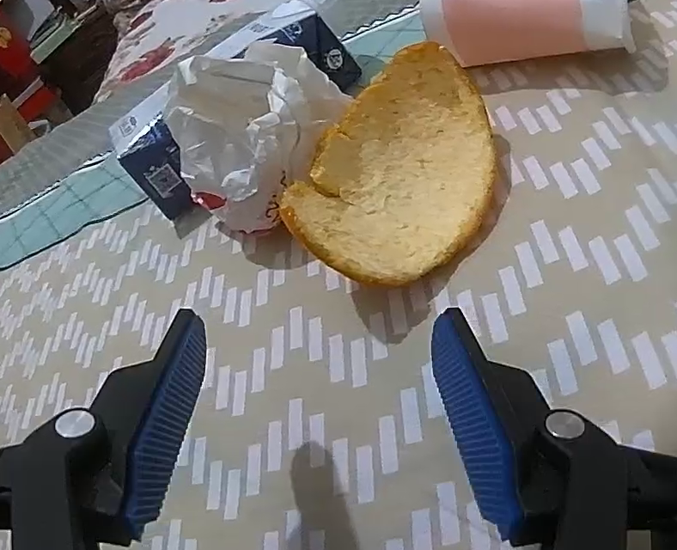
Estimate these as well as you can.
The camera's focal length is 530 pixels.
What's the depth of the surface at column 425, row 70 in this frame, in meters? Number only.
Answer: 0.17
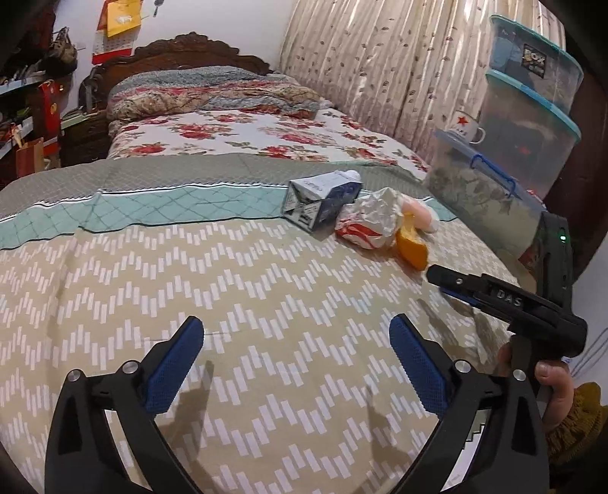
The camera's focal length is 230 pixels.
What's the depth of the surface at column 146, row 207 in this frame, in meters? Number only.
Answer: 0.22
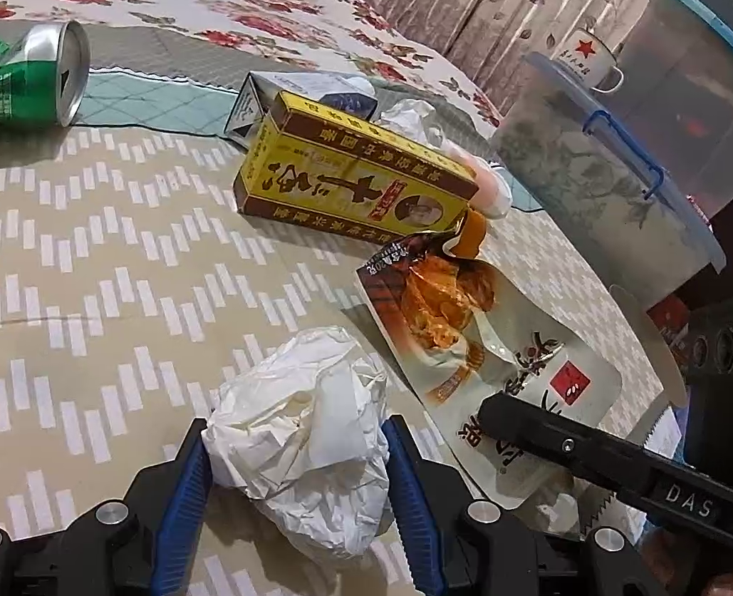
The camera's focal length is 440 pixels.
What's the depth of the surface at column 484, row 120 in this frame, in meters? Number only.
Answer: 1.12
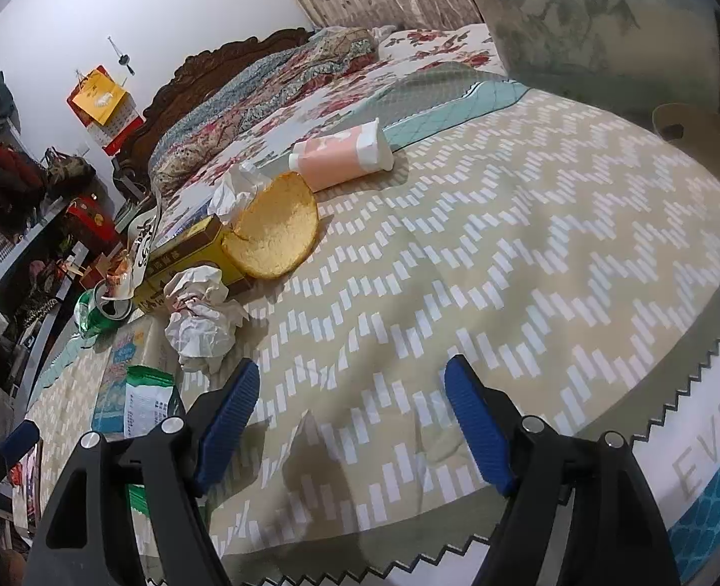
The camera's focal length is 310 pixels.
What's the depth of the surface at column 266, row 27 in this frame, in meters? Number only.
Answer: 1.58
